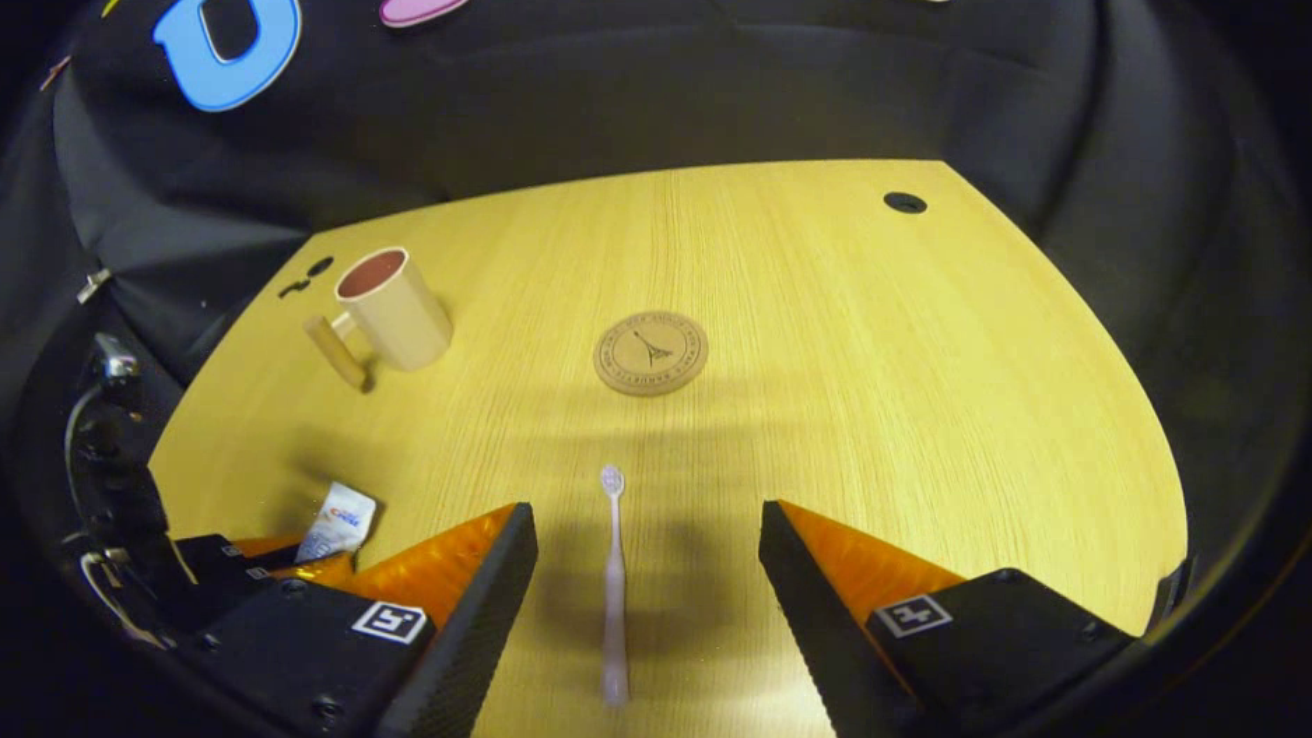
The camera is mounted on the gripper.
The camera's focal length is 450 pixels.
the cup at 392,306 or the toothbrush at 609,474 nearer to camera the toothbrush
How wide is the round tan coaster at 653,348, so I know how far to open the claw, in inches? 3.5 in
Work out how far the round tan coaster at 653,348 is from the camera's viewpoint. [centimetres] 35.1 cm
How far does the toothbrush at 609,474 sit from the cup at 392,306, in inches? 9.0 in
